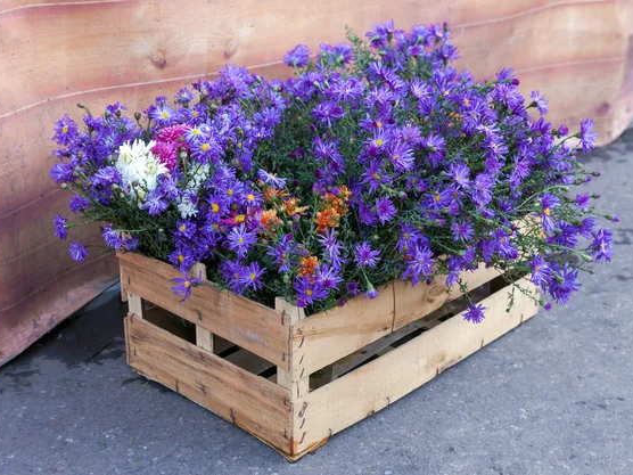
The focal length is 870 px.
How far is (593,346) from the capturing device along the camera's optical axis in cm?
287

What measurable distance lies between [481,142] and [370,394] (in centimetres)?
75

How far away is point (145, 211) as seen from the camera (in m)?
2.26

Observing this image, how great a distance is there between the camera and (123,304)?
3.11 meters

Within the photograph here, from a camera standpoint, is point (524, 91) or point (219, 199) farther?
point (524, 91)

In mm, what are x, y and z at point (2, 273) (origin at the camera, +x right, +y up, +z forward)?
(-968, -112, 2709)

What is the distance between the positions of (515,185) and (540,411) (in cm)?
69

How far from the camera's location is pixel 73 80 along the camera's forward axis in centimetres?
275

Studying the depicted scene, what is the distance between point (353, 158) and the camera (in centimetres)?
226

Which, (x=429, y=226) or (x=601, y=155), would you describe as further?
(x=601, y=155)

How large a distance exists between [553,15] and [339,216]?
8.21ft

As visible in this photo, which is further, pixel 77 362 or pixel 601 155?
pixel 601 155

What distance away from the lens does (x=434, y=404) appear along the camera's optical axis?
8.37 feet

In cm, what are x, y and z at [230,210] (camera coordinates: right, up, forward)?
(-21, 7, 218)

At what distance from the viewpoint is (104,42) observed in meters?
2.79

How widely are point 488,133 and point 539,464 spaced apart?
2.87ft

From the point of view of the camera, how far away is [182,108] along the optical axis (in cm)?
256

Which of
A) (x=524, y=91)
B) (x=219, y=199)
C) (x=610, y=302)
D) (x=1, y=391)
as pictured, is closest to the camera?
(x=219, y=199)

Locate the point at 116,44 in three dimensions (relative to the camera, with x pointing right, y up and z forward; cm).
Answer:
(-64, 62, 282)

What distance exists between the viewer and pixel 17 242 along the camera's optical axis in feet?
8.95

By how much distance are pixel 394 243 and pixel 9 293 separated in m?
1.28

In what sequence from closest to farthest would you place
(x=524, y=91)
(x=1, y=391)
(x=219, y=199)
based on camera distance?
1. (x=219, y=199)
2. (x=1, y=391)
3. (x=524, y=91)

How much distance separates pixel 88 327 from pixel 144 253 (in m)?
0.67
